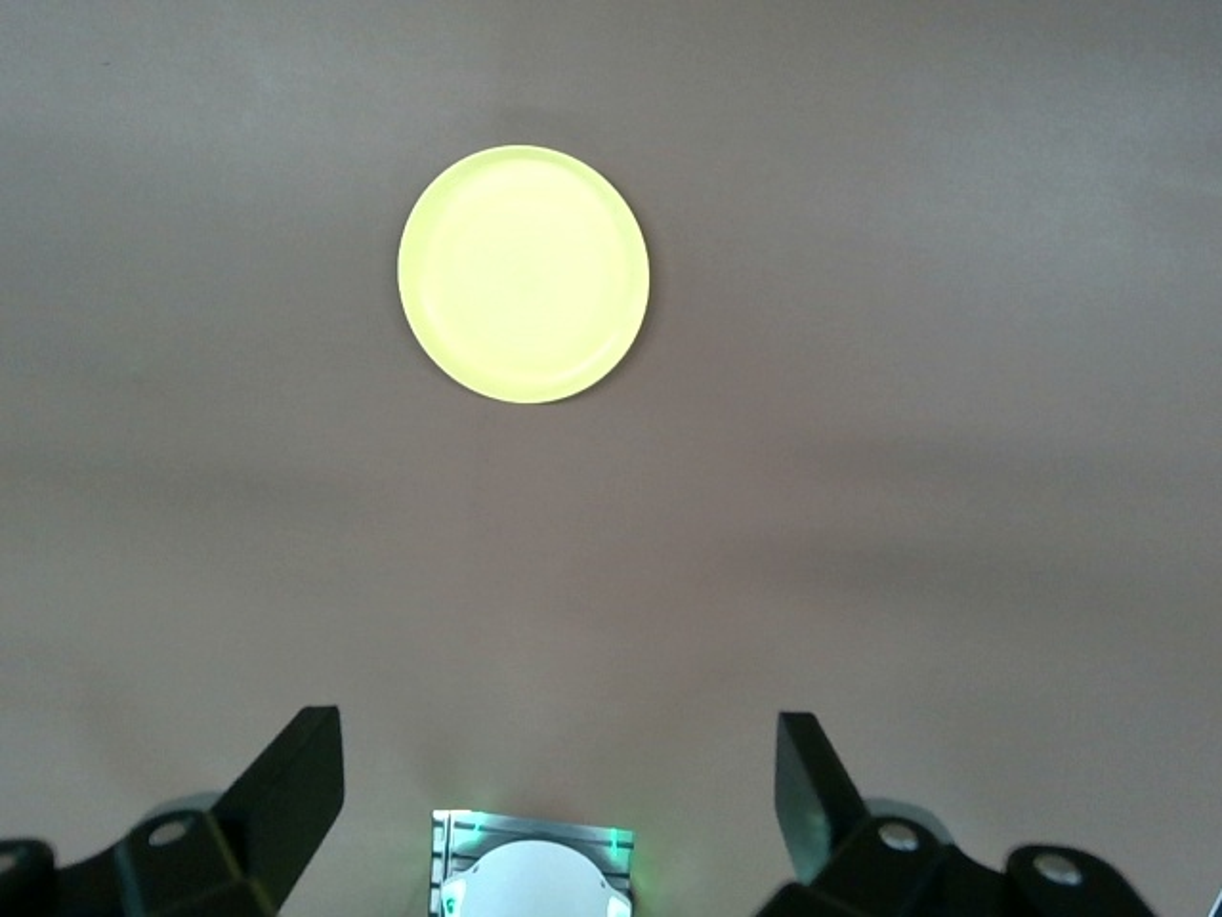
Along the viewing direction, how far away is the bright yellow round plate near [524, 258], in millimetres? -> Roughly 553 millimetres.
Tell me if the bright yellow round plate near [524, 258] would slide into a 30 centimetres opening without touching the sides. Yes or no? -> yes
